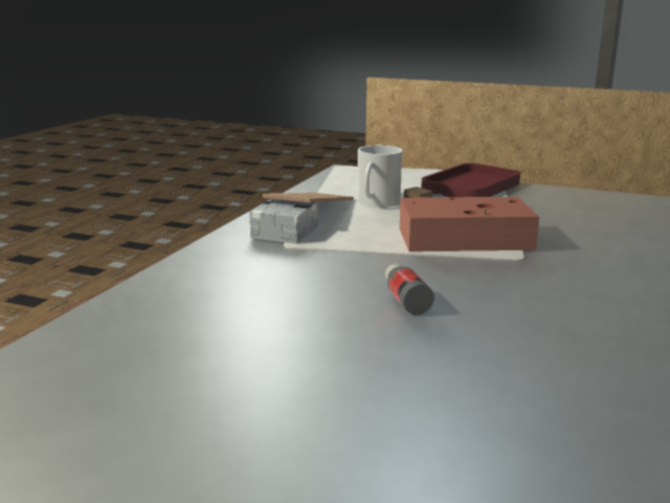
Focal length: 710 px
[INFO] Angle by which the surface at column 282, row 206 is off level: 0 degrees
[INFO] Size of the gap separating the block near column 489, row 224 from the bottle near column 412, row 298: 14.1 centimetres
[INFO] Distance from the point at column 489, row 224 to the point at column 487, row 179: 45.8 centimetres
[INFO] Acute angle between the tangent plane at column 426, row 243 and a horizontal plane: 90 degrees
